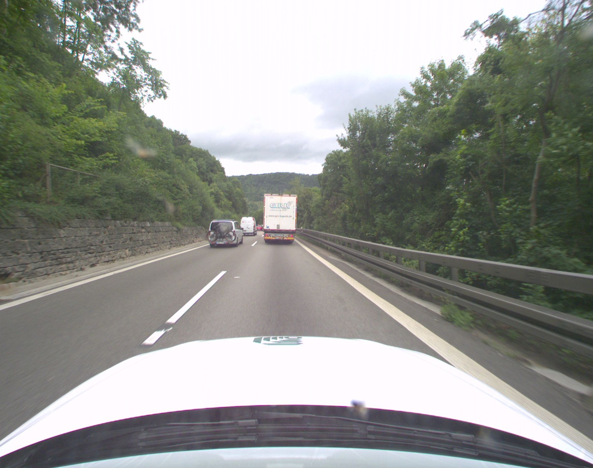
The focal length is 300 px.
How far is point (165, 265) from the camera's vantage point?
11043 mm

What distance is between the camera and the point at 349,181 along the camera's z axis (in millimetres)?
29273

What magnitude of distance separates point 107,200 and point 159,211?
275 inches

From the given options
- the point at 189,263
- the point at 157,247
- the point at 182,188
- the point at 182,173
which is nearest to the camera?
the point at 189,263

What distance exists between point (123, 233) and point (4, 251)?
600cm

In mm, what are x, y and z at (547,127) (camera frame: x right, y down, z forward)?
(7316, -3114, 9319)

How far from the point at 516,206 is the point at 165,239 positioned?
16498 millimetres

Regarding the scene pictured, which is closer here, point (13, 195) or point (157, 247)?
point (13, 195)

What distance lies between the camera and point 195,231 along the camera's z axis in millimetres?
24422

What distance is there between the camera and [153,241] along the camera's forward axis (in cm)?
1547

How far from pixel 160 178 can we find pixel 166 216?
259 centimetres

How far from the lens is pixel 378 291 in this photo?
7.07 meters

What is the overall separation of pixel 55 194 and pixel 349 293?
978 centimetres

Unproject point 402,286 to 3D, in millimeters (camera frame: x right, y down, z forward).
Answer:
(2631, 1303, 7870)

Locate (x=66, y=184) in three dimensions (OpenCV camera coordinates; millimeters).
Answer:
(-8140, -1716, 9898)

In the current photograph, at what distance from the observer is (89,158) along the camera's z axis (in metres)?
11.8

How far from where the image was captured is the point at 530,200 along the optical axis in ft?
37.8

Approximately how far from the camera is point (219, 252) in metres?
16.3

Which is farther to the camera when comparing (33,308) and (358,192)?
(358,192)

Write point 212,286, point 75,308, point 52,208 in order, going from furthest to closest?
point 52,208 > point 212,286 > point 75,308

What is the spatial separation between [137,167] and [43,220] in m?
10.0

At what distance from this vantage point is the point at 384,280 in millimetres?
8740

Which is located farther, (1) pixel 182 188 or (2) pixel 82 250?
(1) pixel 182 188
